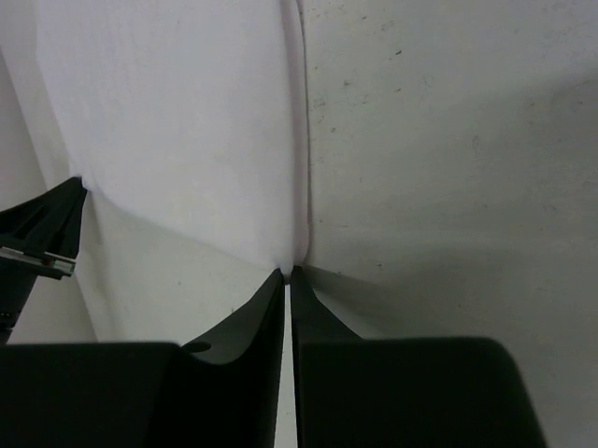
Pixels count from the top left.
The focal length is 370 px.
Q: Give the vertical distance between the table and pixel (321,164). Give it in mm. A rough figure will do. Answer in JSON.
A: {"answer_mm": 0}
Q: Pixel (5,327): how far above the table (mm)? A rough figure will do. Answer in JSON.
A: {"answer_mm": 101}
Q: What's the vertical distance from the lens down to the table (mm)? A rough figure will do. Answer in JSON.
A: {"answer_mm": 91}
